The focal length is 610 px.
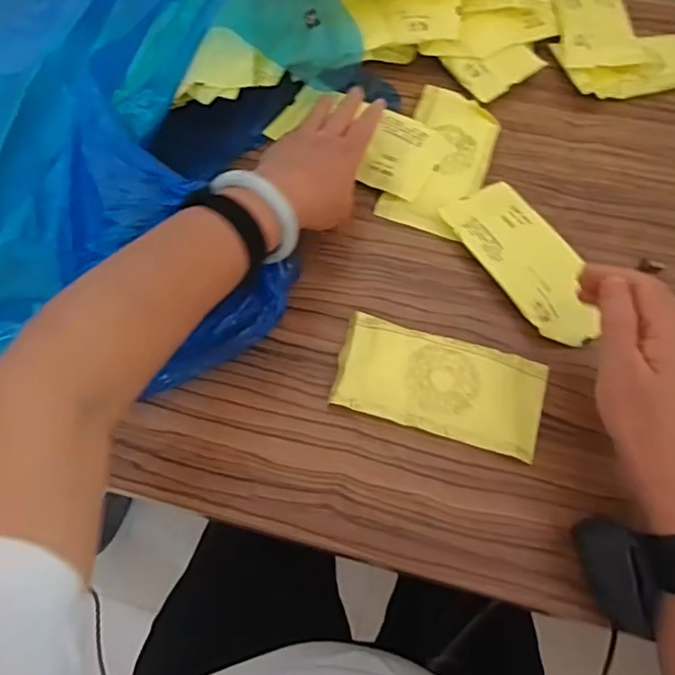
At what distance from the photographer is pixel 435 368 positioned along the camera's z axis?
489 mm

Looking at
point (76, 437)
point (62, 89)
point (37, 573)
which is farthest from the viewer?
point (62, 89)

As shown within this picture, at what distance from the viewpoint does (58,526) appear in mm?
289

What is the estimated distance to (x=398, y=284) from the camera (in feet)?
1.789

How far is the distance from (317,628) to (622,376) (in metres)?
0.450

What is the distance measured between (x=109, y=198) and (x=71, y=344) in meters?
0.174

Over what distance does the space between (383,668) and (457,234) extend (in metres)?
0.369

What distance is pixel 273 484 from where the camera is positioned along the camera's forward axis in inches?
18.12

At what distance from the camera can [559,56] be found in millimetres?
645

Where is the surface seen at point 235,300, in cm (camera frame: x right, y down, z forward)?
(-8.2, -3.0, 49.0)

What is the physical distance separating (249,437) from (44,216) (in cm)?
25.2

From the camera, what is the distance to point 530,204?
1.897ft

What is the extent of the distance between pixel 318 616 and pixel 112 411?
433 millimetres

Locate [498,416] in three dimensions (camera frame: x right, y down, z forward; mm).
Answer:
(126, 62, 478)

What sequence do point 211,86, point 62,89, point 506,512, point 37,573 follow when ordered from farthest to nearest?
point 211,86, point 62,89, point 506,512, point 37,573

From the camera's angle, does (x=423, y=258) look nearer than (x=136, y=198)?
No

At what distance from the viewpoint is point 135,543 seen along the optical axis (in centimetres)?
121.5

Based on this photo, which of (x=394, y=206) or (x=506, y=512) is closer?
(x=506, y=512)

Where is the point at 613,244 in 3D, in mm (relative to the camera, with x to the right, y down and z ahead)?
(255, -86, 564)

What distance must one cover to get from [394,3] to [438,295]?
0.328 metres

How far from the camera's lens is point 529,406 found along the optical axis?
488 millimetres

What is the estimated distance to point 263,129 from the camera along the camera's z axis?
630 mm

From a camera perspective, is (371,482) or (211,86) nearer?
(371,482)
